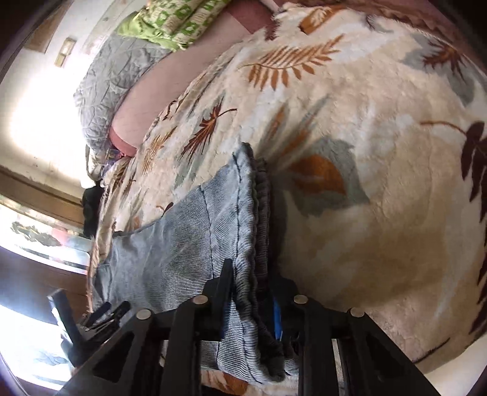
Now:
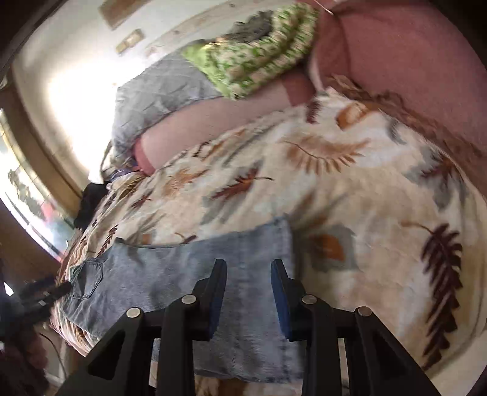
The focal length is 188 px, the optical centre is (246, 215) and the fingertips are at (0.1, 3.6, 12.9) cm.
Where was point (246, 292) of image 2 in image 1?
[219, 264]
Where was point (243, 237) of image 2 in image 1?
[205, 190]
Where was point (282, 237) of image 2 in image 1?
[241, 177]
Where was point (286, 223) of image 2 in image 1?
[245, 156]
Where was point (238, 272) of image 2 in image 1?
[208, 238]
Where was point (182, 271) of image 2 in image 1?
[162, 249]
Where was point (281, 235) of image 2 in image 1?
[240, 175]
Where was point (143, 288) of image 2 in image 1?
[138, 278]
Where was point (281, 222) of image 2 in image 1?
[239, 157]
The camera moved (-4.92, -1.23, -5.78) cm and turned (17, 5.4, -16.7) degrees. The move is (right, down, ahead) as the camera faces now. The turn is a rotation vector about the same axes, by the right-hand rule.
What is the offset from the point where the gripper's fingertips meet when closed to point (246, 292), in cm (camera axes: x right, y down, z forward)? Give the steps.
In image 1: (219, 264)
Lens distortion: small
With the camera's turn undone = (219, 264) rotated by (-17, -5.4, 16.7) degrees = (172, 317)
Shift in x = 172 - 246 = -74 px
Pixels from centre = 172 - 246 = -74 px
Depth = (focal length * move right - pixels from centre * move ahead) / shift = (188 * (-4.92) - (-74) * (-5.78)) / (-74) = (-924.96 - 427.72) / (-74) = -1352.68 / (-74) = 18.3 cm
Right of the camera ~ 0.0 cm
Down from the camera ~ 8.0 cm
Offset = (right, down, depth) - fingertips = (0.0, 8.0, 18.3) - (0.1, 3.6, 12.9) = (-0.1, 4.4, 5.4) cm
Is that point where the fingertips would close? no
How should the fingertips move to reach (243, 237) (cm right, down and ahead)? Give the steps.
In image 1: (205, 190)
Lens distortion: small
With the camera's turn undone = (205, 190) rotated by (-17, -5.4, 16.7) degrees = (187, 232)
Shift in x = 187 - 243 = -56 px
Pixels from centre = 187 - 246 = -59 px
Depth = (focal length * move right - pixels from centre * move ahead) / shift = (188 * (-4.92) - (-59) * (-5.78)) / (-56) = (-924.96 - 341.02) / (-56) = -1265.98 / (-56) = 22.6 cm
Right of the camera = (x - centre x) * depth / focal length = (243 - 246) * 22.6 / 188 = -0.4 cm
Down from the camera = (y - centre y) * depth / focal length = (237 - 215) * 22.6 / 188 = 2.6 cm
Offset = (right, down, depth) - fingertips = (-0.4, 2.6, 22.6) - (0.1, 3.6, 12.9) = (-0.5, -1.0, 9.7) cm
Is that point where the fingertips would close? no
